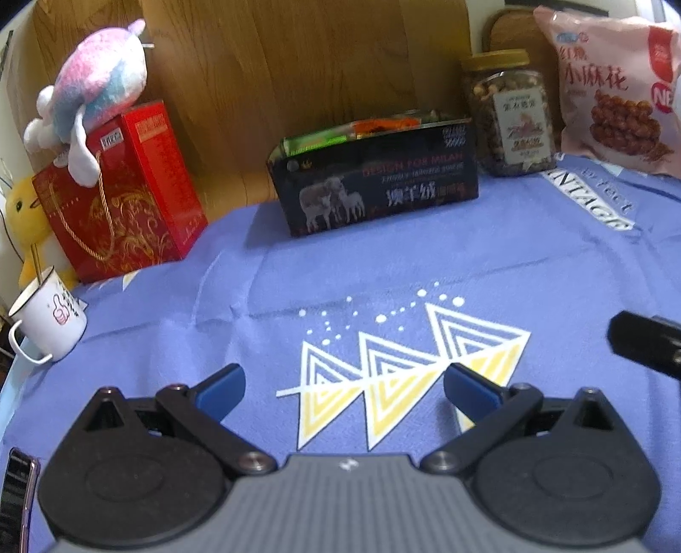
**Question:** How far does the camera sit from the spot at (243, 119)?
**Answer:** 14.5 in

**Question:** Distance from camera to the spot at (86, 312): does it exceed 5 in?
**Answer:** Yes

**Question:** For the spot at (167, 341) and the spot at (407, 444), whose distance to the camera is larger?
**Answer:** The spot at (167, 341)

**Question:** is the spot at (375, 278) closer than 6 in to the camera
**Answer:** No

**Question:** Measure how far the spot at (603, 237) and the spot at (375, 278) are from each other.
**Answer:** 7.8 in

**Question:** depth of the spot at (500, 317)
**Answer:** 7.1 in

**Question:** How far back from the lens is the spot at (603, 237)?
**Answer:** 7.8 in

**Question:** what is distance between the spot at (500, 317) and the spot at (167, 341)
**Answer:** 9.6 in

